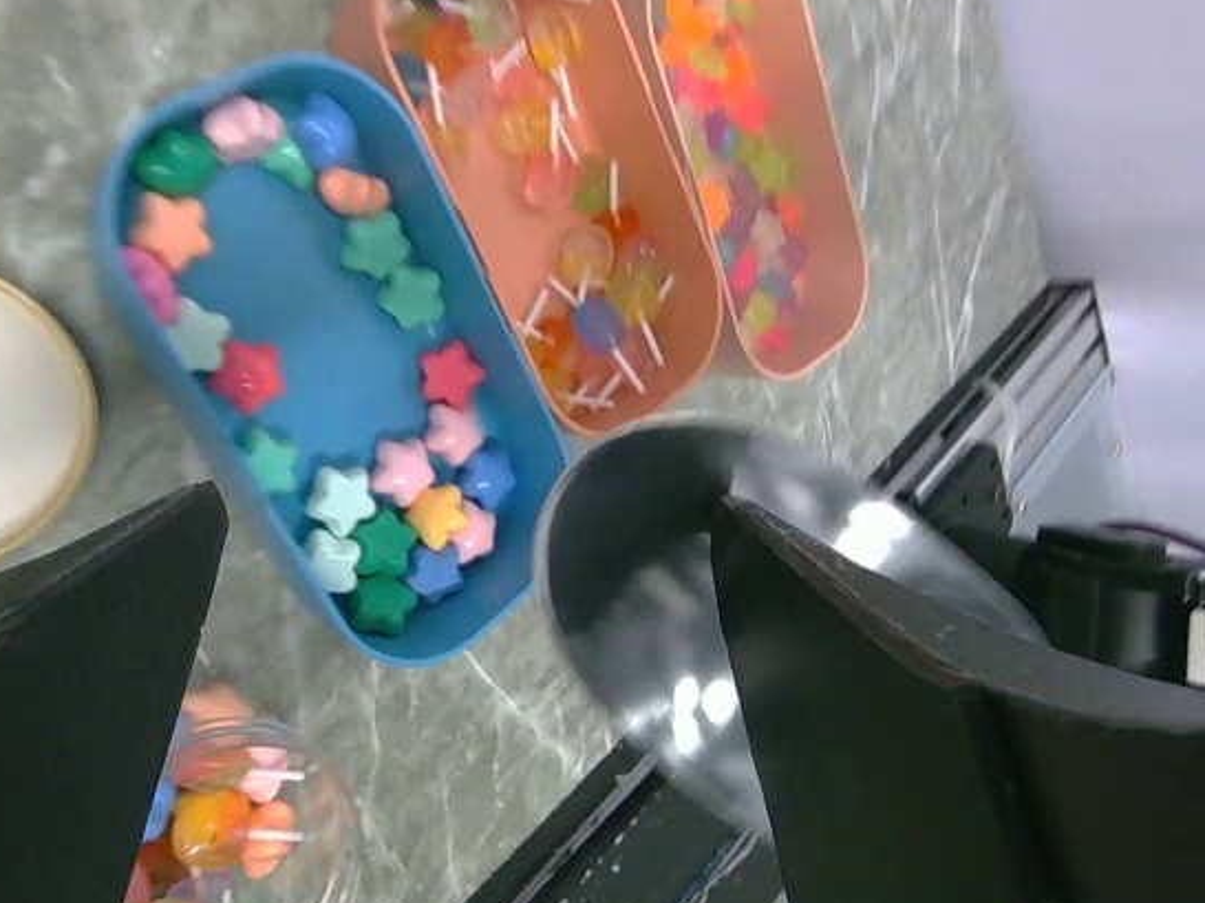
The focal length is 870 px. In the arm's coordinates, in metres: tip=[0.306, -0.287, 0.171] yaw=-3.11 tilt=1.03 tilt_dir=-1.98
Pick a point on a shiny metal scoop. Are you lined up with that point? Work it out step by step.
Shiny metal scoop: at (623, 526)
Going straight down, the gripper lands at: (237, 472)
Gap right in the image ~ 0.023 m
Gap up in the image ~ -0.002 m
Image right, in the arm's axes = (cos(yaw), sin(yaw)) = (cos(-3.11), sin(-3.11)) = (-1.000, -0.032)
Image up, in the arm's axes = (-sin(yaw), cos(yaw)) = (0.032, -1.000)
Move = gap right * image right + gap up * image up = 0.023 * (-1.000, -0.032) + (-0.002) * (0.032, -1.000) = (-0.023, 0.001) m
Goal = tip + move = (0.306, -0.287) + (-0.023, 0.001) = (0.283, -0.286) m
Length of the move = sqrt((-0.023)**2 + 0.001**2) = 0.023 m
Lined up (within 0.02 m)? 0.023 >= 0.02, so no
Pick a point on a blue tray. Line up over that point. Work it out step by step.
Blue tray: at (274, 277)
Going straight down, the gripper lands at: (237, 472)
Gap right in the image ~ 0.022 m
Gap up in the image ~ 0.061 m
Image right, in the arm's axes = (cos(yaw), sin(yaw)) = (cos(-3.11), sin(-3.11)) = (-1.000, -0.032)
Image up, in the arm's axes = (-sin(yaw), cos(yaw)) = (0.032, -1.000)
Move = gap right * image right + gap up * image up = 0.022 * (-1.000, -0.032) + 0.061 * (0.032, -1.000) = (-0.020, -0.062) m
Goal = tip + move = (0.306, -0.287) + (-0.020, -0.062) = (0.286, -0.349) m
Length of the move = sqrt((-0.020)**2 + (-0.062)**2) = 0.065 m
Lined up before the move (within 0.02 m)? 0.065 >= 0.02, so no
